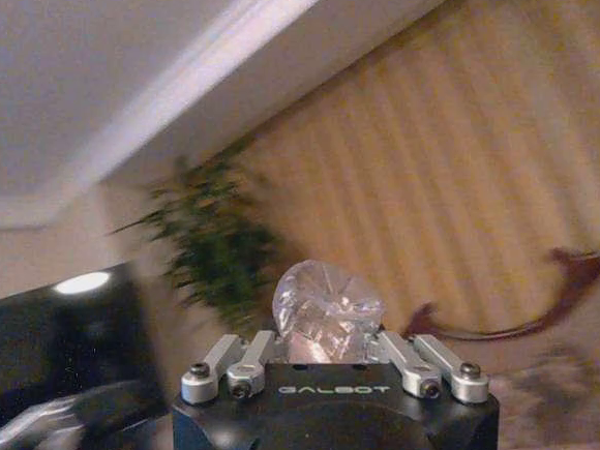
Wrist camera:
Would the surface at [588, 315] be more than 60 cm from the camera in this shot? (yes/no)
yes

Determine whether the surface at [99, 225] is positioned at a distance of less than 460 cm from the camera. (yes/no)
yes

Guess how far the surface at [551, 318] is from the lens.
I'd say 152 cm.

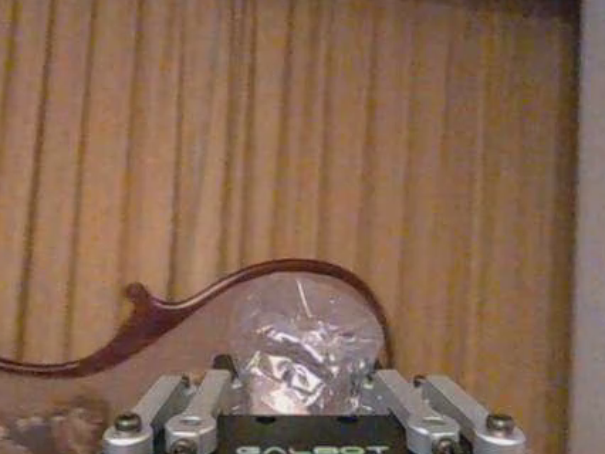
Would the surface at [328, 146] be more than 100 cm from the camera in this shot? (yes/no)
yes

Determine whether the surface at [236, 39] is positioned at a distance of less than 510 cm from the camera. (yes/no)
yes

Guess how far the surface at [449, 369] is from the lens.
I'd say 234 cm.

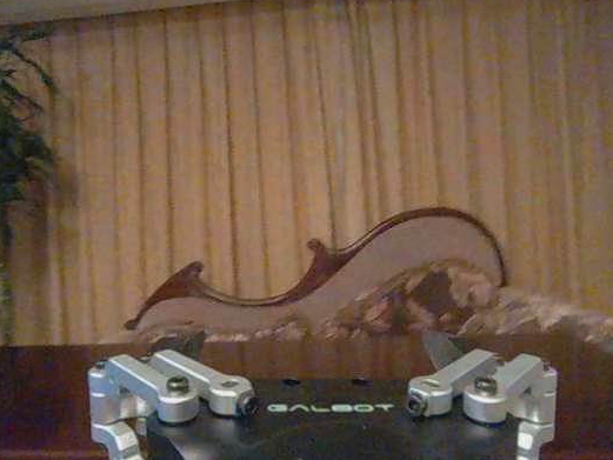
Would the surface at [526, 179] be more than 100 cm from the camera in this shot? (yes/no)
yes

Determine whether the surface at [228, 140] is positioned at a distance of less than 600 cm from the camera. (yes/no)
yes

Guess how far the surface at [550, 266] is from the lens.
I'd say 250 cm.

